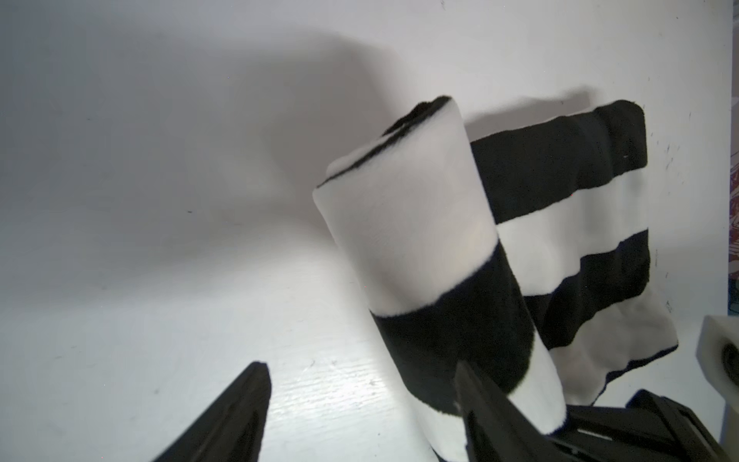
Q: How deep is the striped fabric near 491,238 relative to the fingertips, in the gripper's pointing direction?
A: 3.9 cm.
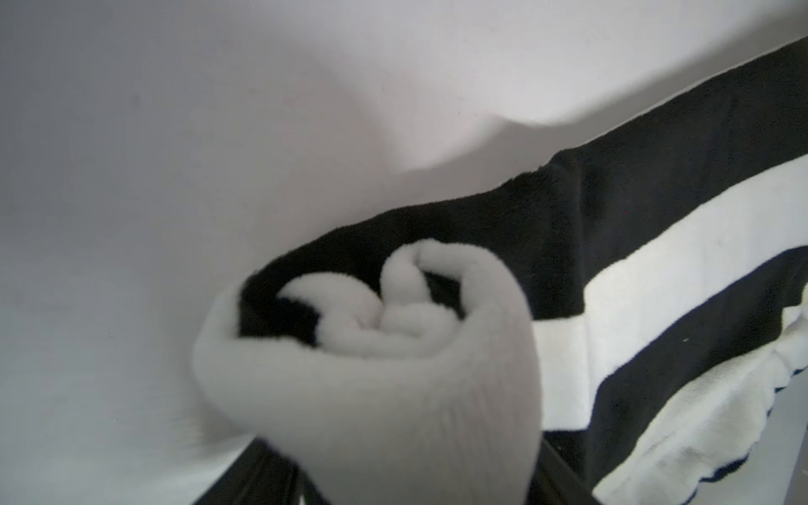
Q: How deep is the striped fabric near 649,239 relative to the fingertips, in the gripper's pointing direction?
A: 6.3 cm.
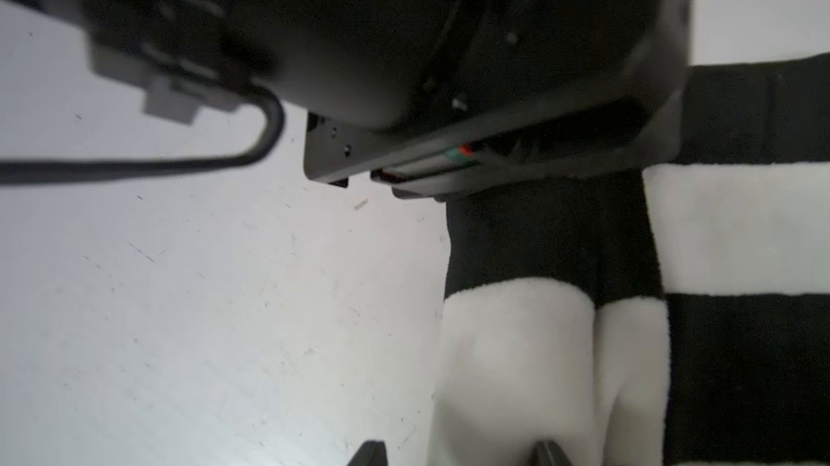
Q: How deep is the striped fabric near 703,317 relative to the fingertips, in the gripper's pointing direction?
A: 5.9 cm.
